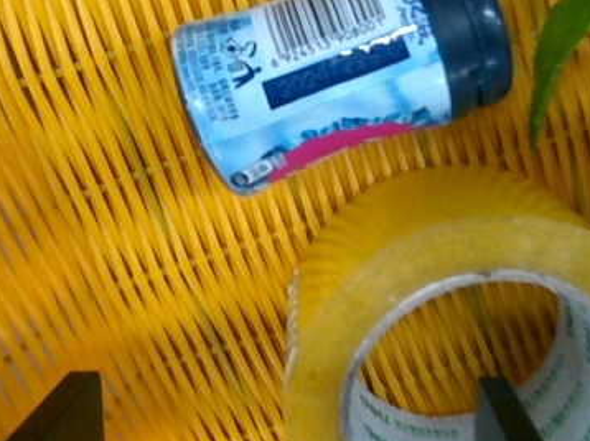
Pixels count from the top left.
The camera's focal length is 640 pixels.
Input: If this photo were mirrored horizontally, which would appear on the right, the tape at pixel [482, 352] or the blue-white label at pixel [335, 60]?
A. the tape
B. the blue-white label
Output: B
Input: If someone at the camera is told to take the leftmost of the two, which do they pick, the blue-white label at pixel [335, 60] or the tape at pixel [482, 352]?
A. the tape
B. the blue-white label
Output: B
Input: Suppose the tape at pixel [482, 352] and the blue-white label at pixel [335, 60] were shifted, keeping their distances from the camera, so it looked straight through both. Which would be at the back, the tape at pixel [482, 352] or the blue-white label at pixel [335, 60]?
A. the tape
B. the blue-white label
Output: A
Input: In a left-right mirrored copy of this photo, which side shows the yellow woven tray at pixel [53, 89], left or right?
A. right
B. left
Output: A
